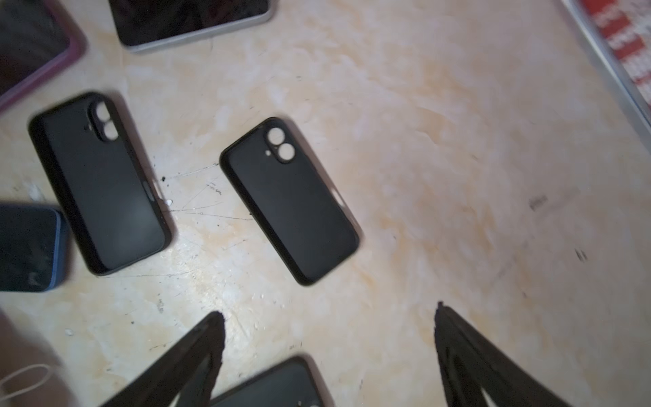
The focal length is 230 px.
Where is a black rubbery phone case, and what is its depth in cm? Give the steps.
Position in the image: (283, 191)
Edge pixels: (245, 134), (334, 267)
Span in the image = √((334 − 245)² + (267 − 134)²) = 160 px
Physical span ≈ 15.3 cm
Distance from the camera = focal length × physical span / span in the image = 230 × 15.3 / 160 = 22.0 cm
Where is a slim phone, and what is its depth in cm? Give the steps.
Position in the image: (154, 24)
Edge pixels: (115, 26), (251, 26)
Span in the image = 251 − 115 = 136 px
Physical span ≈ 12.5 cm
Distance from the camera = focal length × physical span / span in the image = 230 × 12.5 / 136 = 21.1 cm
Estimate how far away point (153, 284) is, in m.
0.219
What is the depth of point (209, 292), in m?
0.223
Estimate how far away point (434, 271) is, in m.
0.241
